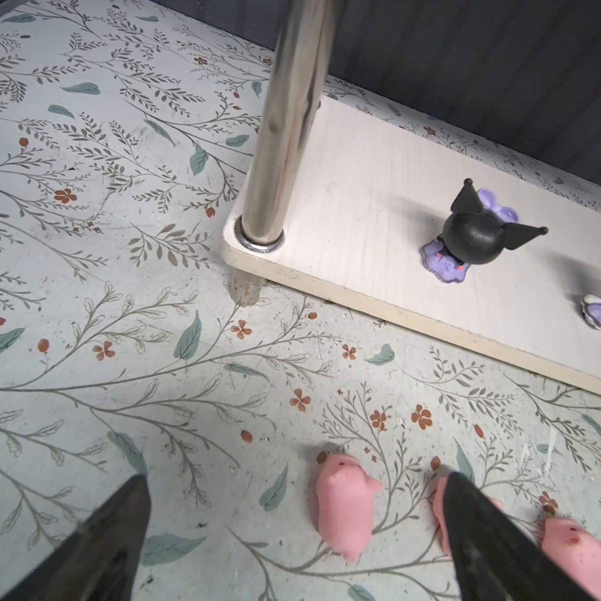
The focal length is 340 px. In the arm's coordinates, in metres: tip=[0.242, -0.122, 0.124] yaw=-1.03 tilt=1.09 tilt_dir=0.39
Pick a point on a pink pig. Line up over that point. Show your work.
Pink pig: at (347, 489)
Spot straight below the gripper: (236, 522)
Gap right in the image ≈ 0.056 m
Gap up in the image ≈ 0.013 m
Image right, in the arm's axes = (cos(yaw), sin(yaw)) = (cos(-1.03), sin(-1.03)) = (0.515, -0.857)
Image up, in the arm's axes = (-sin(yaw), cos(yaw)) = (0.857, 0.515)
Move = gap right × image right + gap up × image up = 0.056 × (0.515, -0.857) + 0.013 × (0.857, 0.515) = (0.040, -0.041) m
Target = tip + move = (0.242, -0.122) + (0.040, -0.041) = (0.282, -0.163) m
Length of the move = √(0.040² + (-0.041)²) = 0.057 m
Lined up before moving (within 0.02 m)? 0.057 ≥ 0.02, so no
